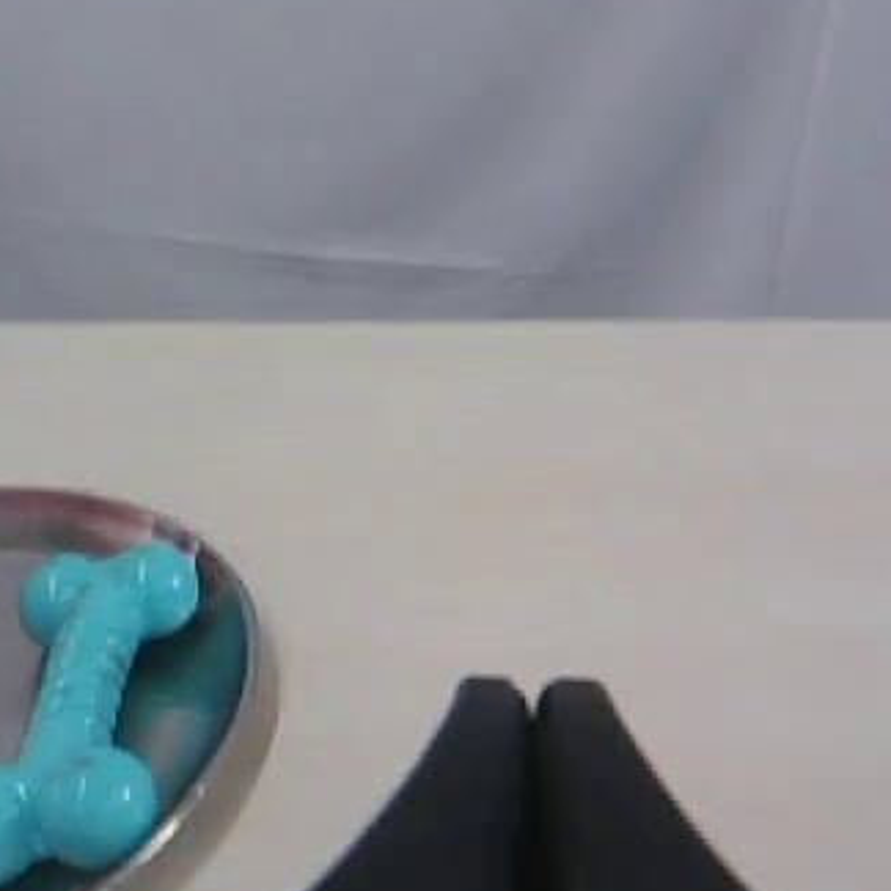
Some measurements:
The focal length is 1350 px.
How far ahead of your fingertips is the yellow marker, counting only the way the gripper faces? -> not found
